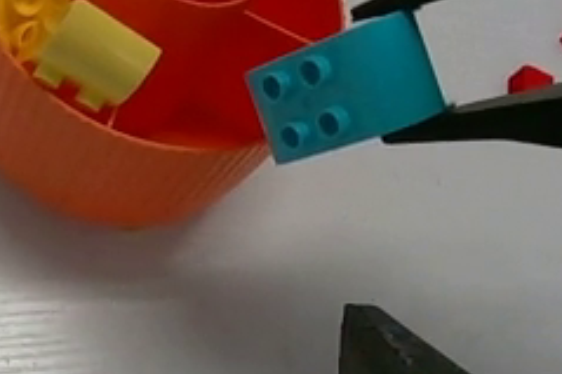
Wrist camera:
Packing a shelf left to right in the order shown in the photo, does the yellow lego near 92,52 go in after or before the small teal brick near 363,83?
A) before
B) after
A
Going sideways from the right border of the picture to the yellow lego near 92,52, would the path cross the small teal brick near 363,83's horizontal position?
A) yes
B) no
A
